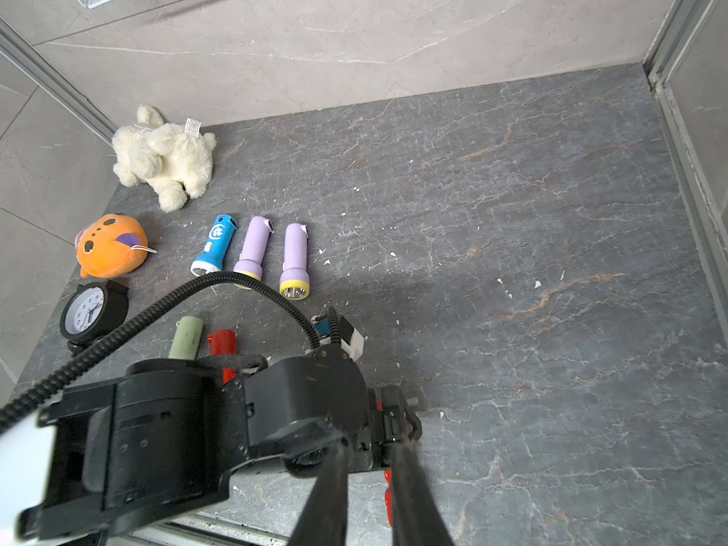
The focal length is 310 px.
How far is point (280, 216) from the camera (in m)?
0.587
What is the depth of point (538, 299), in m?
0.414
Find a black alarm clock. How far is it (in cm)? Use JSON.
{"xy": [94, 312], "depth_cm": 56.6}
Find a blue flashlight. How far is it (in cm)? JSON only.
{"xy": [219, 235], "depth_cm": 56.5}
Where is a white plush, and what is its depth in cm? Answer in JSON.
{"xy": [163, 157], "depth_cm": 60.8}
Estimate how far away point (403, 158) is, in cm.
56.5
